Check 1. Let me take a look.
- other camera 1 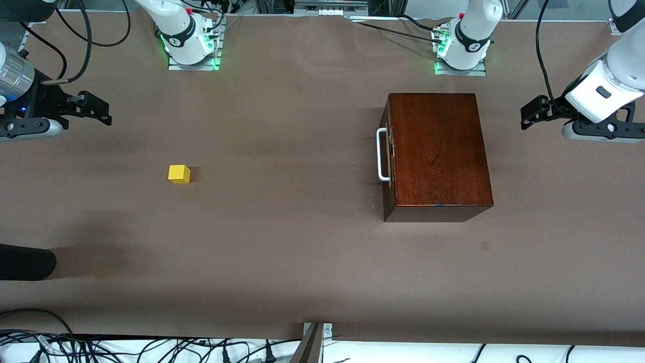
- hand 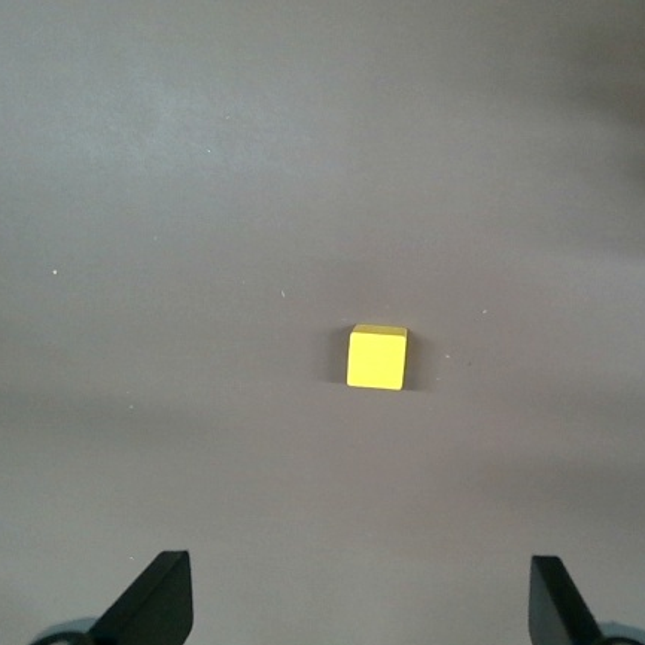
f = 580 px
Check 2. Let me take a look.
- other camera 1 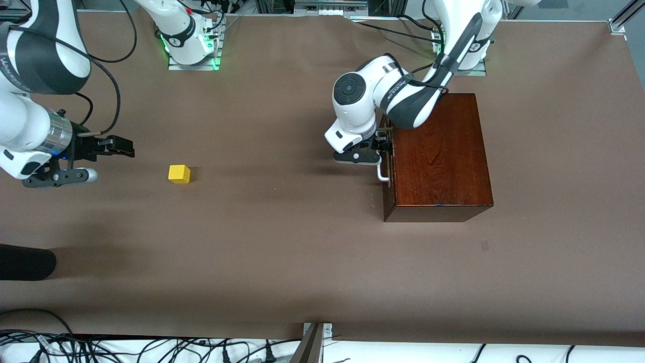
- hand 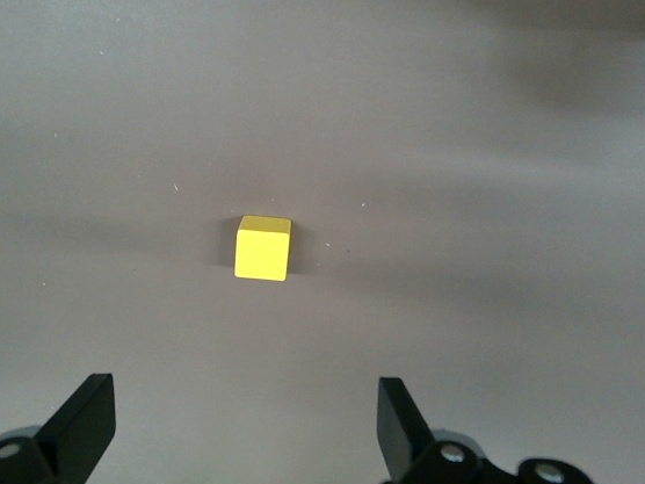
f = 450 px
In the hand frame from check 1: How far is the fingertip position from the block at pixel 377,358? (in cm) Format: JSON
{"result_cm": 35.3}
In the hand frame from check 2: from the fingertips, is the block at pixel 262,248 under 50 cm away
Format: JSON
{"result": true}
